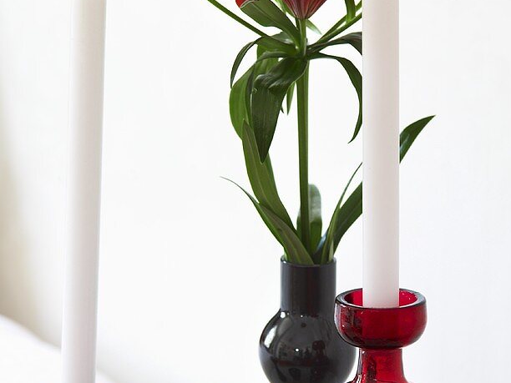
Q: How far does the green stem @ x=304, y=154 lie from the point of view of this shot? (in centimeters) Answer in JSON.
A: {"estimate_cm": 102.4}
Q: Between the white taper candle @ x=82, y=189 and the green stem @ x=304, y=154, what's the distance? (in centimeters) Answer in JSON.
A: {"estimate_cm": 13.9}
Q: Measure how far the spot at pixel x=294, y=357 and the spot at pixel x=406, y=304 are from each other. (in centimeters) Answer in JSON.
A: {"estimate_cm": 10.7}
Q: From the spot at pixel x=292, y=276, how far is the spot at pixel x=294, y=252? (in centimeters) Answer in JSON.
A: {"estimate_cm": 1.6}
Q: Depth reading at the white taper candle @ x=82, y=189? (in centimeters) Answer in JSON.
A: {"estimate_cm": 100.1}
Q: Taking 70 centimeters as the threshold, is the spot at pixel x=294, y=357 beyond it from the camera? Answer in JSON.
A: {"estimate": true}
